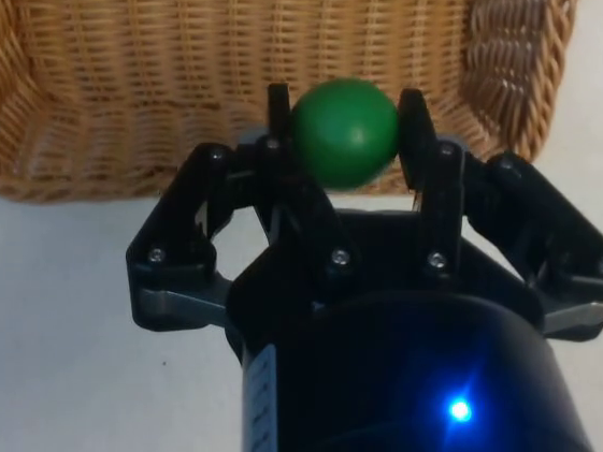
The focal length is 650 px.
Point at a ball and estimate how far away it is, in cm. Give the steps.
Position in the image: (345, 134)
Edges: (344, 78), (344, 190)
Size in pixels = 190 - 78 = 112 px
Actual size: about 3.6 cm
Depth = focal length * actual size / size in pixels = 650 * 3.6 / 112 = 20.9 cm
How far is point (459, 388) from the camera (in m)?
0.106
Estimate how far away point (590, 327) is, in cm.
15.8
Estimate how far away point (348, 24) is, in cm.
35.8
